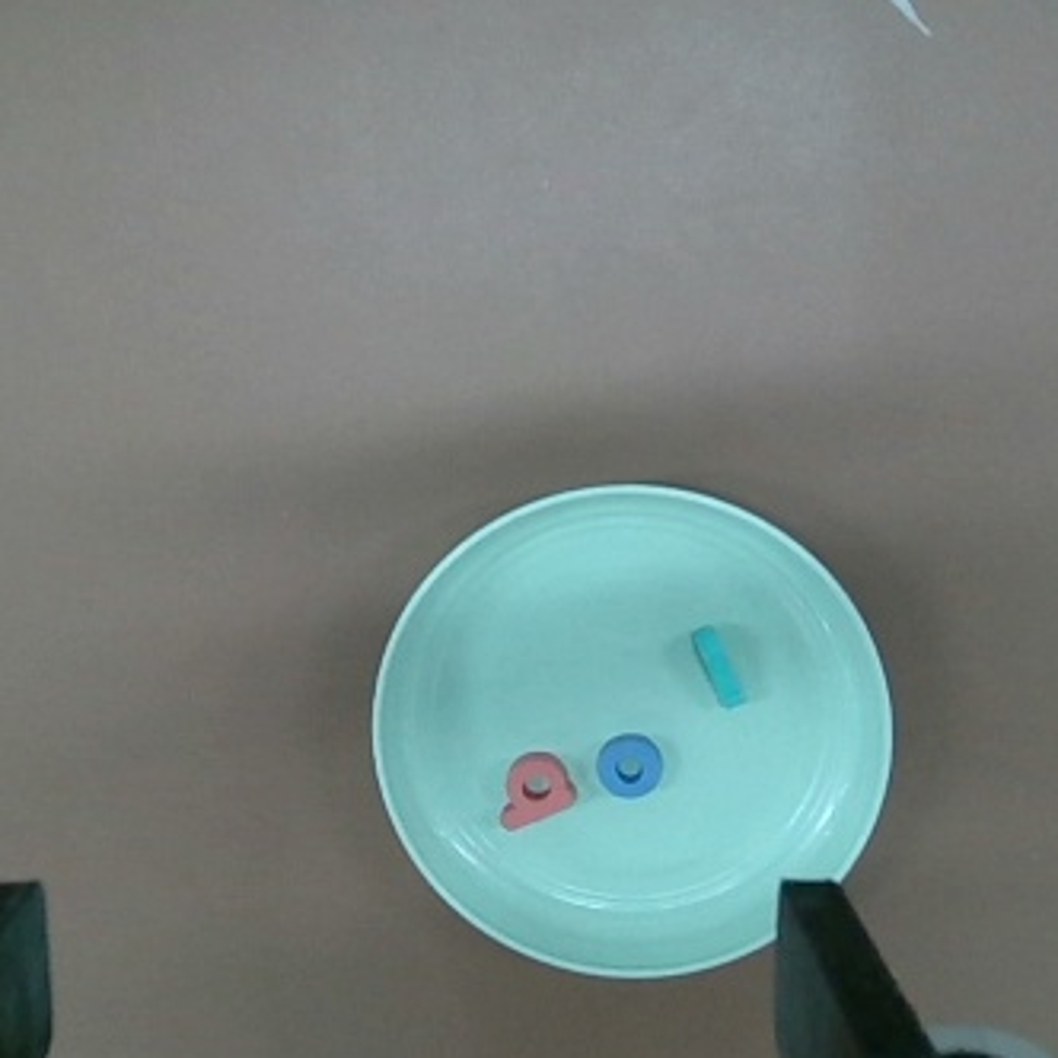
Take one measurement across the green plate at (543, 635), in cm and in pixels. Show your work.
True span ≈ 19.7 cm
Opposite edges: (441, 895), (816, 564)
Span in the image = √((816 - 441)² + (895 - 564)²) = 500 px
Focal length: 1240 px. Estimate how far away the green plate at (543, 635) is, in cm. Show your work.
Distance = focal length × true span / span in the image = 1240 × 19.7 / 500 = 48.9 cm
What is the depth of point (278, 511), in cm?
49.8
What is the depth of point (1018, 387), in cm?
46.7
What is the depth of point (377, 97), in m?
0.471
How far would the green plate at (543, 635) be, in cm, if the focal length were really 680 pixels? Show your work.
Distance = focal length × true span / span in the image = 680 × 19.7 / 500 = 26.8 cm
